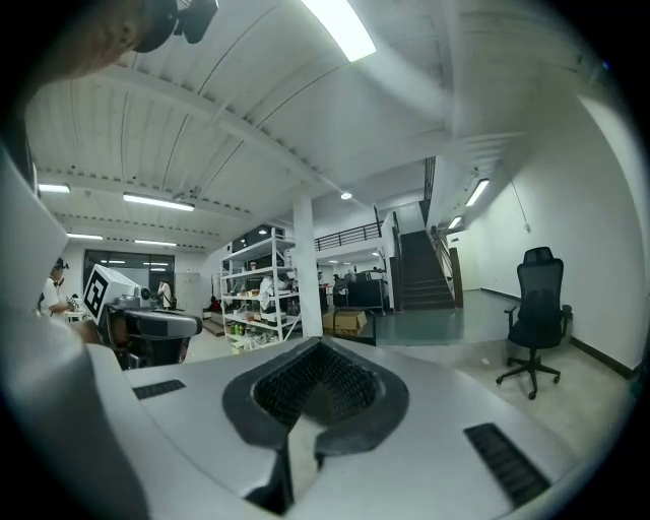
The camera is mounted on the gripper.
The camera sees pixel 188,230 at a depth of 3.58 m.
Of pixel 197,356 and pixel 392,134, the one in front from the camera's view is pixel 392,134.
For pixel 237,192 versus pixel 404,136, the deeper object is pixel 237,192.
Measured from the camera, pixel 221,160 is 1.64 m away.
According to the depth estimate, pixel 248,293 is 2.51 m from the camera.
